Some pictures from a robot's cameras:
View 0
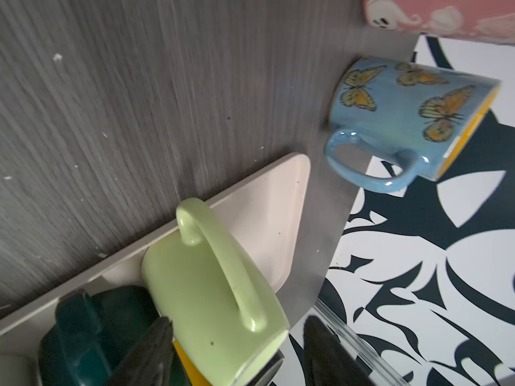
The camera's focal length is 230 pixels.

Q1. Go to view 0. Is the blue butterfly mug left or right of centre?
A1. Right.

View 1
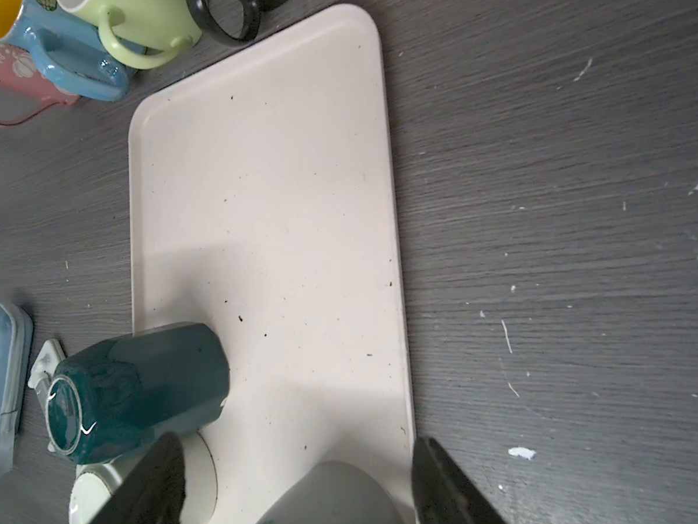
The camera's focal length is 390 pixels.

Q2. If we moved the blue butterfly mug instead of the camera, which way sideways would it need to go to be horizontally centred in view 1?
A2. Right.

